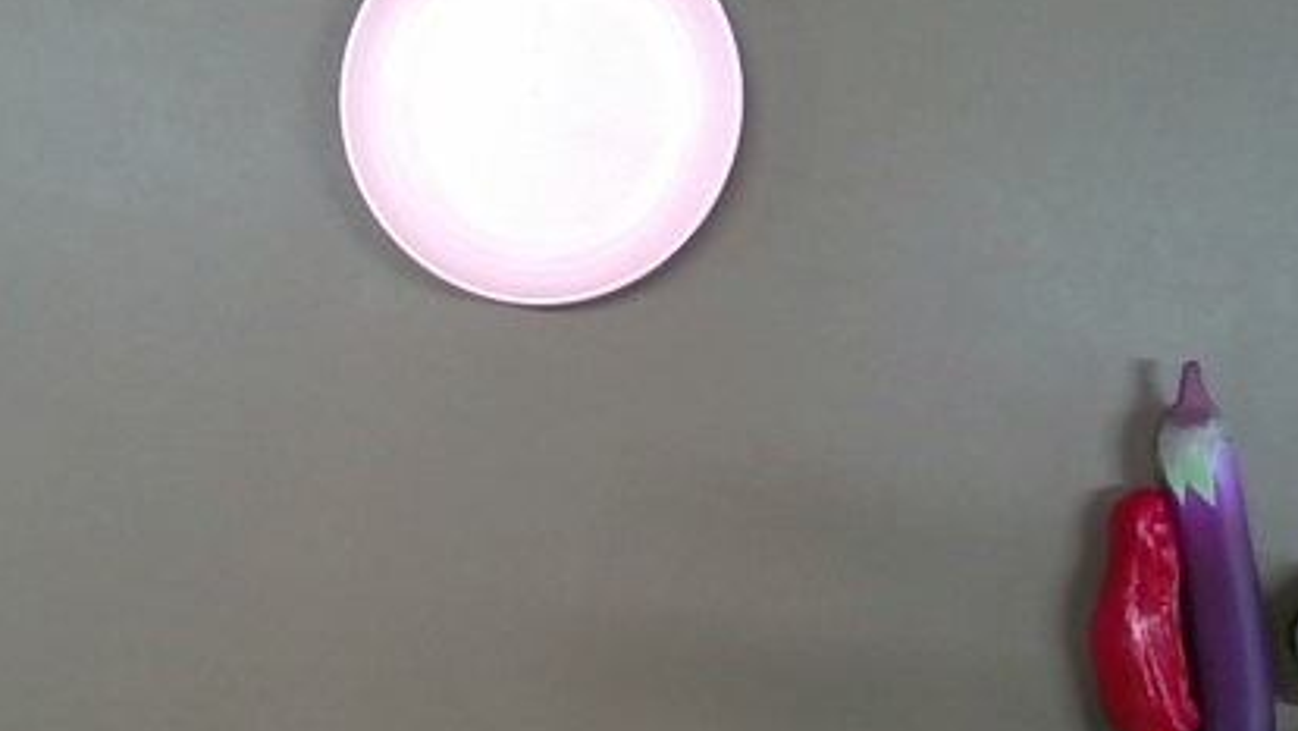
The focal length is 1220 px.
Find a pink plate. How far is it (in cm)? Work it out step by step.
Pixel: (543, 98)
Edge pixels: (340, 100), (741, 100)
Apparent size = 741 − 340 = 401 px
True size ≈ 19.8 cm
Depth = focal length × true size ÷ apparent size = 1220 × 19.8 ÷ 401 = 60.2 cm
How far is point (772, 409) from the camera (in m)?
0.641
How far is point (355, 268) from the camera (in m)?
0.633
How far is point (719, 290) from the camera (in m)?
0.634
